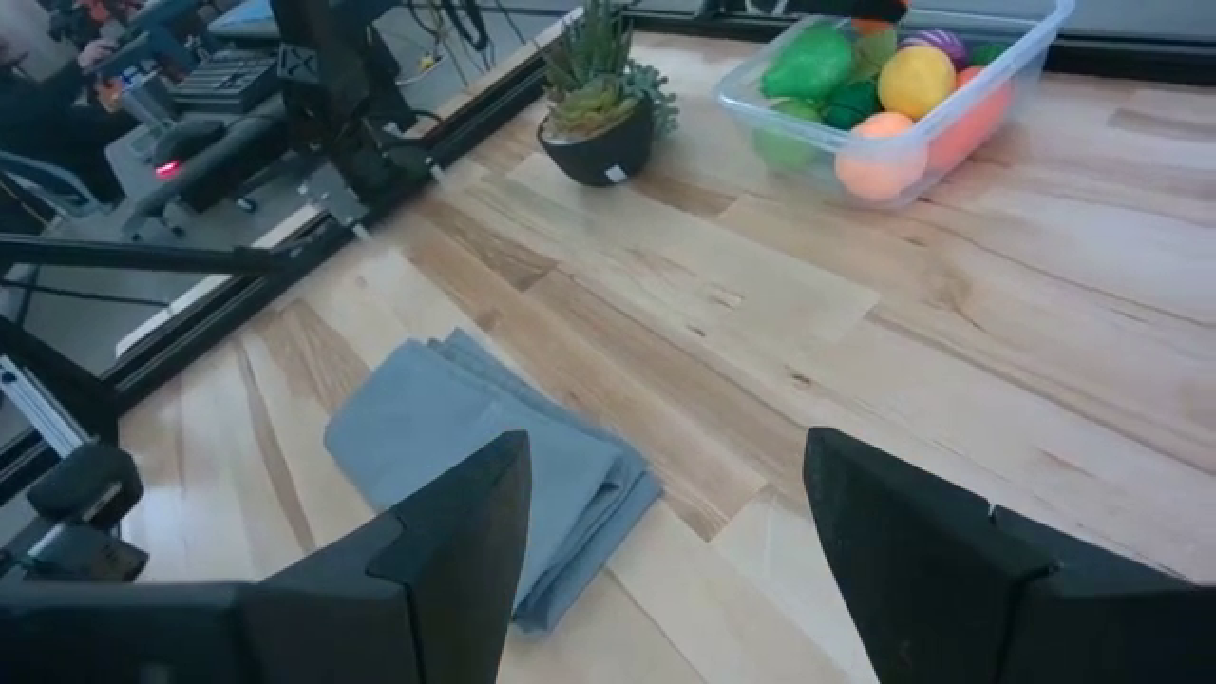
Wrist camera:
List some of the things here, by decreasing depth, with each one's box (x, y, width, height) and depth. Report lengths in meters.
- black keyboard: [171, 49, 108, 65], 1.028 m
- black computer mouse: [150, 120, 76, 49], 0.944 m
- potted succulent plant: [538, 0, 140, 186], 0.495 m
- green toy vegetable: [752, 101, 69, 70], 0.446 m
- green toy vegetable: [760, 27, 93, 74], 0.422 m
- gray folded cloth: [325, 331, 336, 300], 0.422 m
- green toy vegetable: [823, 80, 59, 51], 0.420 m
- orange toy fruit: [834, 112, 93, 91], 0.377 m
- yellow toy fruit: [878, 46, 78, 76], 0.376 m
- orange toy fruit: [929, 66, 84, 105], 0.374 m
- clear plastic container: [714, 0, 360, 209], 0.364 m

